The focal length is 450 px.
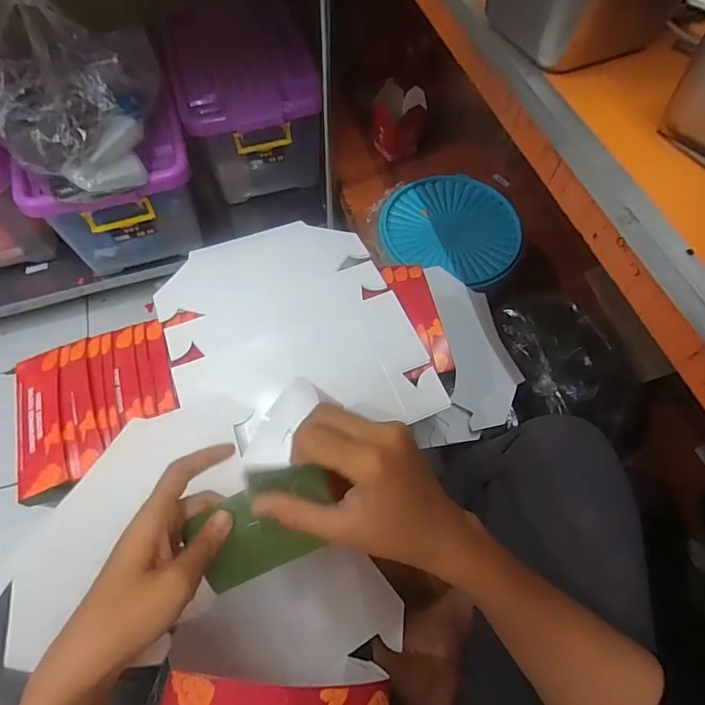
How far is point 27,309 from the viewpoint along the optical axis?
1.187 m

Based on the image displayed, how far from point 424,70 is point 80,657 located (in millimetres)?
1207

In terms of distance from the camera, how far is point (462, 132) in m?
1.089

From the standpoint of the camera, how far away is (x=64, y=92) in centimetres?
81.2

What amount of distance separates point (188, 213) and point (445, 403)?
0.865 meters

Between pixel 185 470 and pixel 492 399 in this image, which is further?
pixel 492 399

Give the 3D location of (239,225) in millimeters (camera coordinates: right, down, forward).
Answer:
(-327, -369, 1298)

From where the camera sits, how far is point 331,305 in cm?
57.8

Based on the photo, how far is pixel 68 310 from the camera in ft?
3.922

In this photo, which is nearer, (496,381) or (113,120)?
(496,381)

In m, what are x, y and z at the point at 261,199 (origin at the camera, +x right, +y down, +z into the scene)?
(-0.259, -0.434, 1.272)

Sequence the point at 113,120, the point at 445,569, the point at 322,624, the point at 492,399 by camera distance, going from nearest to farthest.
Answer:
the point at 445,569, the point at 322,624, the point at 492,399, the point at 113,120

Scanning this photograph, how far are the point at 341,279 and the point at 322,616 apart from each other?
39.2 centimetres

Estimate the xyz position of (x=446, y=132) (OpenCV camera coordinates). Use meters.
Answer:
(0.232, -0.543, 1.105)

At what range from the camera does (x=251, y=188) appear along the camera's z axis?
1210 millimetres

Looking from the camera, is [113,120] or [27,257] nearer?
[113,120]

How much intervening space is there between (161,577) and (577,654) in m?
0.256

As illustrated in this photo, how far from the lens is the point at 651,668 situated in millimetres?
287

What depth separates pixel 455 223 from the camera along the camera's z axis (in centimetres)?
79.1

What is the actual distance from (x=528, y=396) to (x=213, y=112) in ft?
3.076

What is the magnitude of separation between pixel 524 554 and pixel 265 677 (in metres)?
0.266

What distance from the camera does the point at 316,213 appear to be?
1.323m

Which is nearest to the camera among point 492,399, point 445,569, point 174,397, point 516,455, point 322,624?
point 445,569
